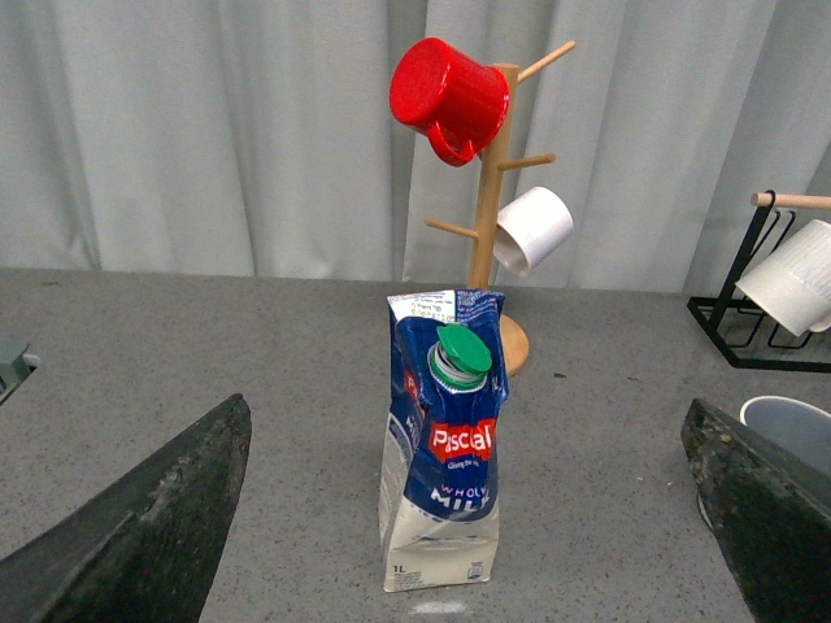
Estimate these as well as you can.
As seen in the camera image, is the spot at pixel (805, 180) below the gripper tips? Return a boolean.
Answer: False
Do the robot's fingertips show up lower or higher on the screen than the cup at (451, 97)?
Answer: Lower
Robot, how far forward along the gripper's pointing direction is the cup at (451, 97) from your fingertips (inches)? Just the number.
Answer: 13
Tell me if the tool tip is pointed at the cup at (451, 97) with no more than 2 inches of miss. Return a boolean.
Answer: True
